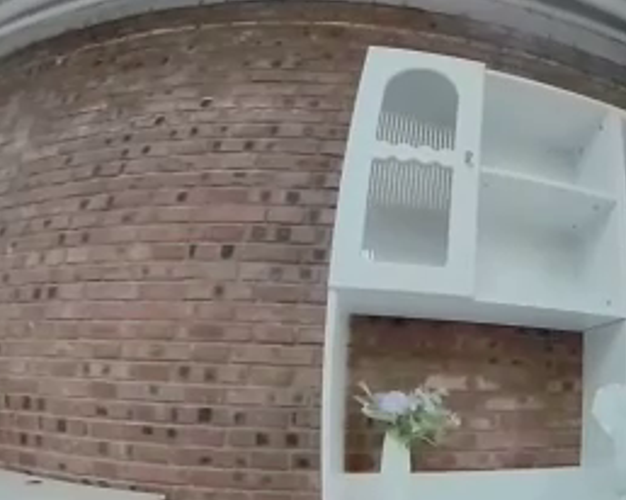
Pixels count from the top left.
the surface at (484,241) distance from the surface at (297,297) (millimeters) = 566
the surface at (297,297) camera range (millimeters) = 1140
distance from camera to the surface at (593,224) (millimeters) = 872
the surface at (389,265)/the surface at (260,302) closer to camera = surface at (389,265)
the surface at (484,241) z-depth (millimeters) = 1008
range to the surface at (624,59) (millimeters) = 1334
